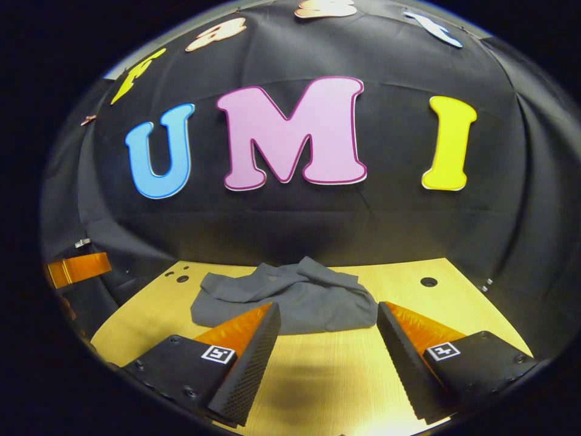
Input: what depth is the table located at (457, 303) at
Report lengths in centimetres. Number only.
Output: 31.5
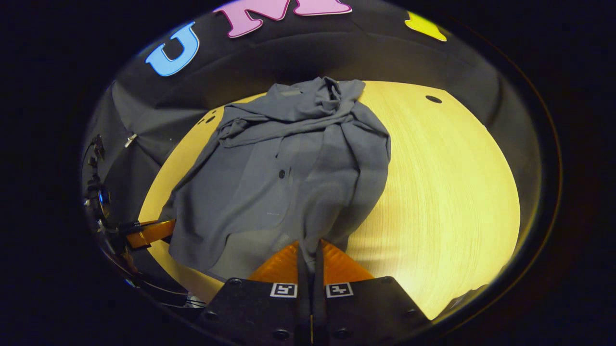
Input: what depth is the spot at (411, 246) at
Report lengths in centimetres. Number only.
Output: 14.4
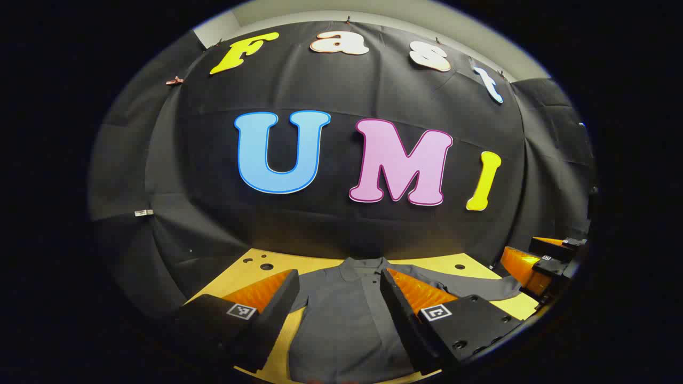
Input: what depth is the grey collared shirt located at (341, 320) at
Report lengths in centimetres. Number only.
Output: 31.9
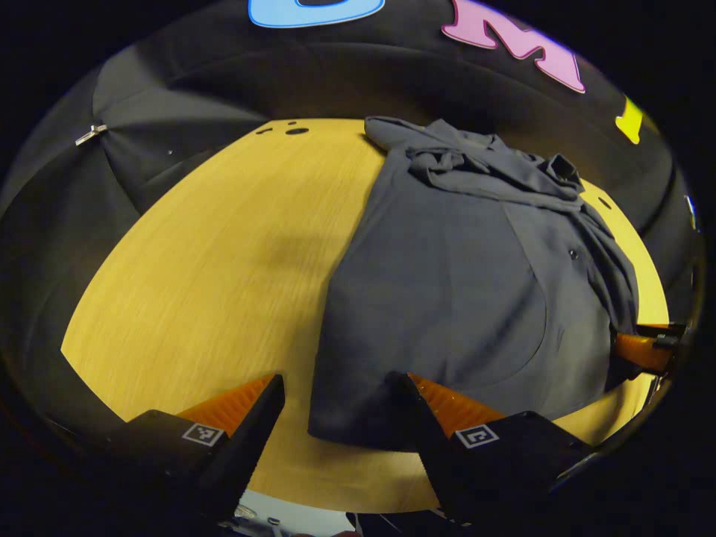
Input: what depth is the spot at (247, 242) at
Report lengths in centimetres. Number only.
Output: 22.4
